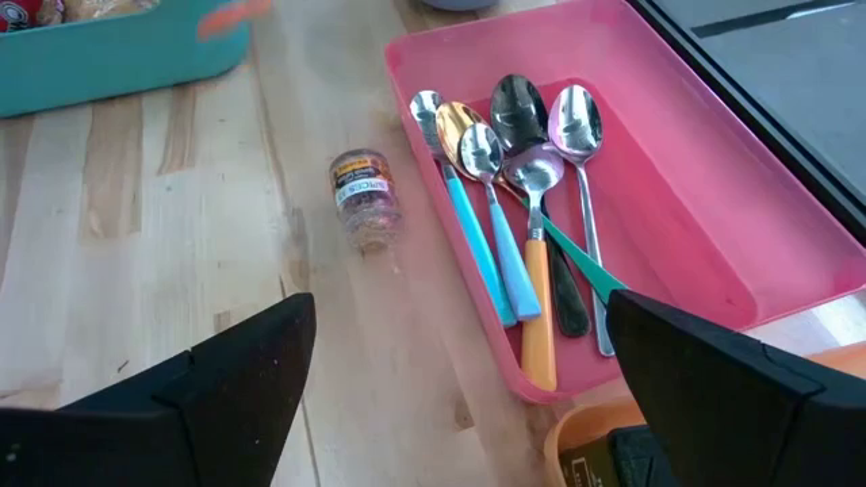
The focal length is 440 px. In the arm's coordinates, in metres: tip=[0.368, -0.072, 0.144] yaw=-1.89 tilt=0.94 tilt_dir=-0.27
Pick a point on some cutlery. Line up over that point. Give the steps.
Cutlery: pixel (425, 103)
Spot straight below the gripper: (469, 429)
Error right in the picture ≈ -0.023 m
Error up in the picture ≈ 0.219 m
Picture right, in the arm's axes = (cos(yaw), sin(yaw)) = (cos(-1.89), sin(-1.89)) = (-0.314, -0.949)
Picture up, in the arm's axes = (-sin(yaw), cos(yaw)) = (0.949, -0.314)
Move = error right × picture right + error up × picture up = -0.023 × (-0.314, -0.949) + 0.219 × (0.949, -0.314) = (0.215, -0.047) m
Goal = tip + move = (0.368, -0.072) + (0.215, -0.047) = (0.583, -0.119) m
Length of the move = √(0.215² + (-0.047)²) = 0.220 m
Lined up to begin with (within 0.02 m)? 0.220 ≥ 0.02, so no
